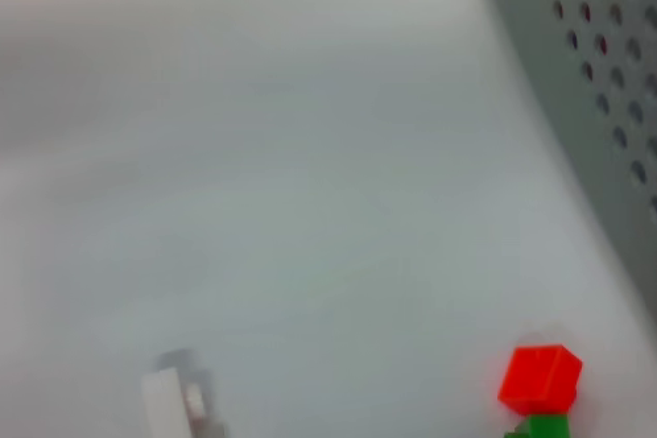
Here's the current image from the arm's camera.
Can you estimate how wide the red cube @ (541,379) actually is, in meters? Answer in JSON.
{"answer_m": 0.02}
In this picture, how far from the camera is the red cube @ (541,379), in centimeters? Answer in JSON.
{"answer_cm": 20}
